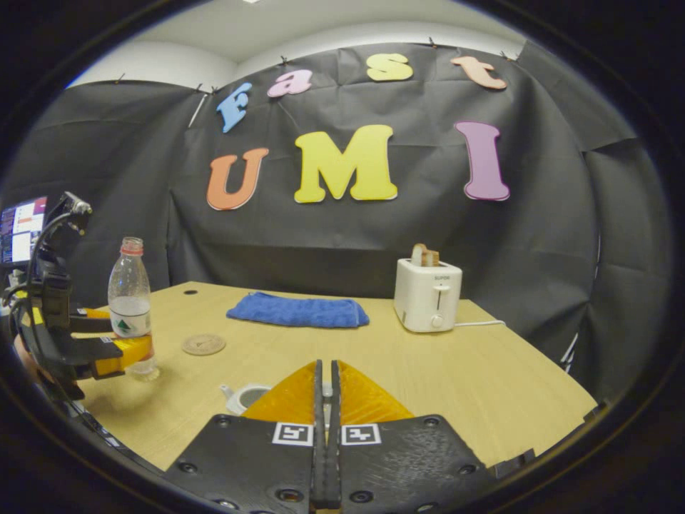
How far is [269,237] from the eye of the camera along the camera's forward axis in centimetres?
79.7

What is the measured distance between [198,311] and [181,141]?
114.8 cm

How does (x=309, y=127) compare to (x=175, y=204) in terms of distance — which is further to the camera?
(x=175, y=204)

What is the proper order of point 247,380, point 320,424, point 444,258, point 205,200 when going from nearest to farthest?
point 320,424
point 247,380
point 444,258
point 205,200

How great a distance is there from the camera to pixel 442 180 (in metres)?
0.606

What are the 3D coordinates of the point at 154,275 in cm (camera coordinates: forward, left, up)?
(81.8, 90.5, -9.3)

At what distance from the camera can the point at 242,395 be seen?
0.167 metres

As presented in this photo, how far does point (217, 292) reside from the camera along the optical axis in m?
0.731

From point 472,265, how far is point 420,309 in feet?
1.019

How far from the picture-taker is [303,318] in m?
0.513

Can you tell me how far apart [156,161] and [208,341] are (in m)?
1.135

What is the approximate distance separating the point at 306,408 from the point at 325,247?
0.675m

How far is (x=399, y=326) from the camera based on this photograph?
506 millimetres

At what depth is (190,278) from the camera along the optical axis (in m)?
0.922

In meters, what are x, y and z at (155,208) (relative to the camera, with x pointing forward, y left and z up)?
(0.826, 0.923, 0.284)

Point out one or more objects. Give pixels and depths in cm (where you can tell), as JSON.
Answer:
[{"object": "blue cloth", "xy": [299, 311], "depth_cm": 55.3}, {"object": "teapot", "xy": [242, 396], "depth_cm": 16.7}, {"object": "round coaster", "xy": [203, 344], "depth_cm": 34.8}, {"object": "monitor", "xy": [19, 230]}, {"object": "bottle", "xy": [129, 303]}, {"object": "white toaster", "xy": [428, 294], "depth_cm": 44.8}]

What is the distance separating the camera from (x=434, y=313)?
447mm

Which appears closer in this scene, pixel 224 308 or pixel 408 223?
pixel 224 308
